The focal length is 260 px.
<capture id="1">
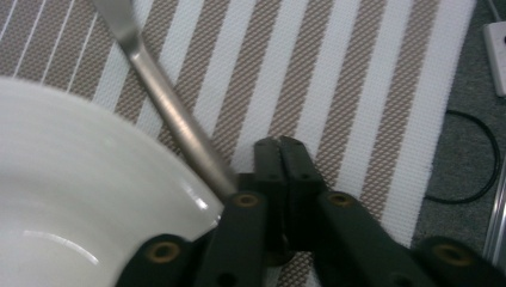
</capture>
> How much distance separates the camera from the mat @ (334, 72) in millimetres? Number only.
115
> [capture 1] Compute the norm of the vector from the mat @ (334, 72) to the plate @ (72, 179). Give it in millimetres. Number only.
109
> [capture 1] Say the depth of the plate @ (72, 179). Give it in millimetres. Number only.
84
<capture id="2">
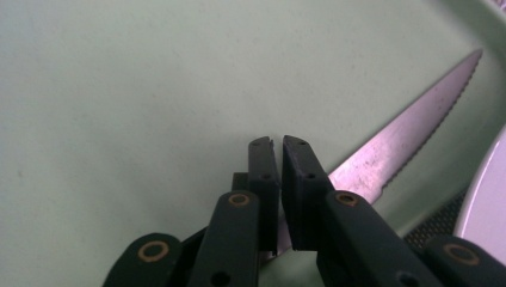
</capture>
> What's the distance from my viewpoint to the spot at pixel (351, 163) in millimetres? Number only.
111
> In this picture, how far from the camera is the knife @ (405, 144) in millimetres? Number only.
109
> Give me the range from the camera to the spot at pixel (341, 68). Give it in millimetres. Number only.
115
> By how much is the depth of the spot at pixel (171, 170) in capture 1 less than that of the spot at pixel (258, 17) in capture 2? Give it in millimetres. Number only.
42
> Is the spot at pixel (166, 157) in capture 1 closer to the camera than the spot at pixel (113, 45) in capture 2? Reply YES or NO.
YES
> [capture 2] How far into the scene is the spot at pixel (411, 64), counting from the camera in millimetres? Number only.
112
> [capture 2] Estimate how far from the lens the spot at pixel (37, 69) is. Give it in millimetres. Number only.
130
